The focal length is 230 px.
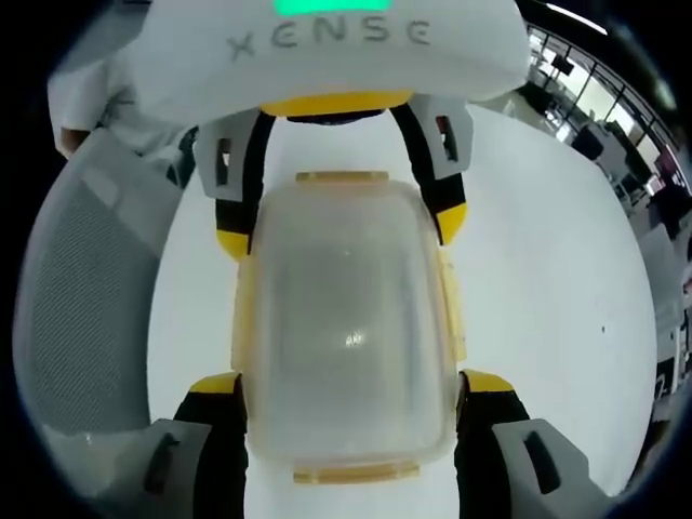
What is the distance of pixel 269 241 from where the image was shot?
0.460 ft

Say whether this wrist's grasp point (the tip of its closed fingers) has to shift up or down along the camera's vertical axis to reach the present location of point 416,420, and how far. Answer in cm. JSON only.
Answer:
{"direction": "down", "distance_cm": 3.9}

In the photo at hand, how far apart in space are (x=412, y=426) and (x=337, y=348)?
69 millimetres

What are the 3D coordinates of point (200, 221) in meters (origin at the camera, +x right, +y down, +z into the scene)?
(-0.166, -0.050, 0.212)

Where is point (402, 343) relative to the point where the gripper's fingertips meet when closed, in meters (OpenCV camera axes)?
(0.021, -0.008, 0.004)

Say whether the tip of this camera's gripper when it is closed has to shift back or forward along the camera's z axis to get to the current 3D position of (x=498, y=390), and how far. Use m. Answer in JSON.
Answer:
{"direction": "back", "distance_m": 0.056}

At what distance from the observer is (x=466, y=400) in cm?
7.5

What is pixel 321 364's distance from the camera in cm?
12.4

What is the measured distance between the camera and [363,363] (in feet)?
0.41

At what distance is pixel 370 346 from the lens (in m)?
0.13

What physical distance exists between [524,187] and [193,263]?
0.45m

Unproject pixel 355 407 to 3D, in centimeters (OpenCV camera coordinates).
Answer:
(0.3, 8.2, 11.6)

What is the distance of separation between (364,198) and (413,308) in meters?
0.08

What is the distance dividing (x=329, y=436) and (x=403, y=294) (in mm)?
100

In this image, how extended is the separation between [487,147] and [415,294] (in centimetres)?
31.5

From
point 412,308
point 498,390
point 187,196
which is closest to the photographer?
point 498,390

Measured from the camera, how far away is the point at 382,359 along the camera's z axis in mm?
127

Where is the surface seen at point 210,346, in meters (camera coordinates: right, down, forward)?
(-0.121, 0.070, 0.163)

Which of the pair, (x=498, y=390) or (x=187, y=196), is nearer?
(x=498, y=390)

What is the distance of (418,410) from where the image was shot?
0.12 m

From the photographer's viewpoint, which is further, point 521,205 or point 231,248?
point 521,205

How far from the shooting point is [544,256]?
0.21 metres

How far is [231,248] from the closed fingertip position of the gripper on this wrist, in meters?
0.11

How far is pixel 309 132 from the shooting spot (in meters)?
0.27

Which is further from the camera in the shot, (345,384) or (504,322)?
(504,322)

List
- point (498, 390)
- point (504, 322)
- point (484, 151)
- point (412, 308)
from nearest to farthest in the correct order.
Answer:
point (498, 390) → point (412, 308) → point (504, 322) → point (484, 151)

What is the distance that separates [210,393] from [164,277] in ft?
0.59
